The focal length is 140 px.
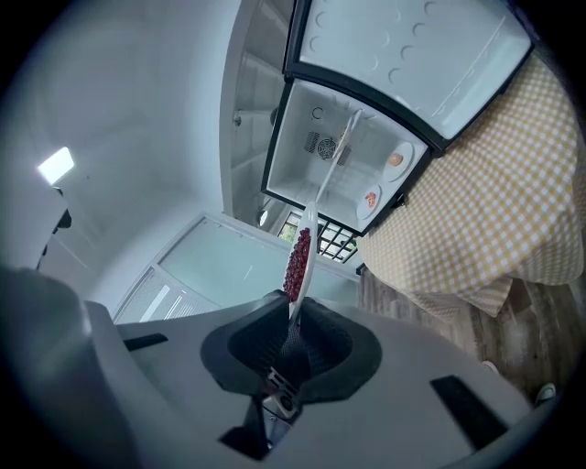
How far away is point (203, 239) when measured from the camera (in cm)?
156.3

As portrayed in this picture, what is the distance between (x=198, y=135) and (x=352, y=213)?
5.896ft

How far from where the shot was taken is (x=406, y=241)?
341mm

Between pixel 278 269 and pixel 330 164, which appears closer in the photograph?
pixel 330 164

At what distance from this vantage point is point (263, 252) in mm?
1686

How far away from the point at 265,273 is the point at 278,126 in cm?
142.8

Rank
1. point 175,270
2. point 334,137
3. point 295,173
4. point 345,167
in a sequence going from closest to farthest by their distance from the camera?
point 334,137, point 345,167, point 295,173, point 175,270

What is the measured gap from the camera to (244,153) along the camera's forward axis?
3627 millimetres

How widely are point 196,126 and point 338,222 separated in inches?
70.67

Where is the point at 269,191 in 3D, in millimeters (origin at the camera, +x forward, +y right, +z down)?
(527, -94, -153)

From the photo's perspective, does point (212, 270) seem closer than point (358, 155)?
No

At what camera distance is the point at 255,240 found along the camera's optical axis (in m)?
1.769

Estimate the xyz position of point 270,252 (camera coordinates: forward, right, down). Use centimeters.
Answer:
(171.2, -29.0, 26.8)

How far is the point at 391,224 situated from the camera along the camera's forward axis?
43.7cm

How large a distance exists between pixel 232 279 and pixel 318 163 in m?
1.369

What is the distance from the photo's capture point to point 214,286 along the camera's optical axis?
4.152 feet

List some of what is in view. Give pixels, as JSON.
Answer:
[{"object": "white plate", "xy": [311, 225]}]

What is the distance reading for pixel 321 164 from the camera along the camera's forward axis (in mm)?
592
